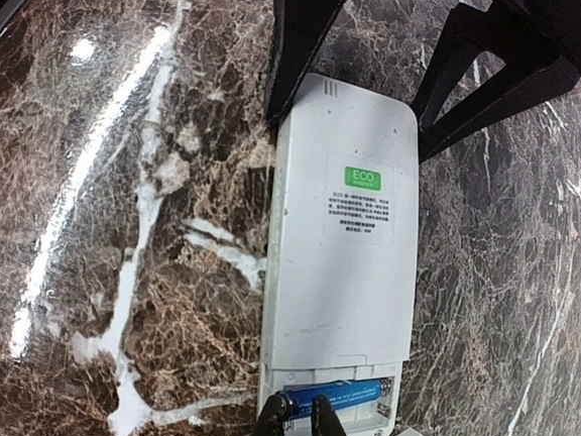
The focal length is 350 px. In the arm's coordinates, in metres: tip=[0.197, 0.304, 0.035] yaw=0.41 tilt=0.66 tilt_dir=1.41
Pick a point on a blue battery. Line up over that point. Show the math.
Blue battery: pixel (344, 394)
Where the gripper would land: (294, 405)
Offset right in the picture ≈ 0.020 m
Offset up in the picture ≈ -0.001 m
Picture right, in the arm's axes = (cos(yaw), sin(yaw)) = (cos(0.41), sin(0.41)) = (0.917, 0.399)
Picture up, in the arm's axes = (-sin(yaw), cos(yaw)) = (-0.399, 0.917)
Move = offset right · picture right + offset up · picture up = 0.020 · (0.917, 0.399) + (-0.001) · (-0.399, 0.917) = (0.019, 0.007) m
Target = tip + move = (0.197, 0.304) + (0.019, 0.007) = (0.216, 0.311) m
Length of the move = √(0.019² + 0.007²) = 0.02025 m
Lined up before moving (within 0.02 m)? 0.02025 ≥ 0.02, so no
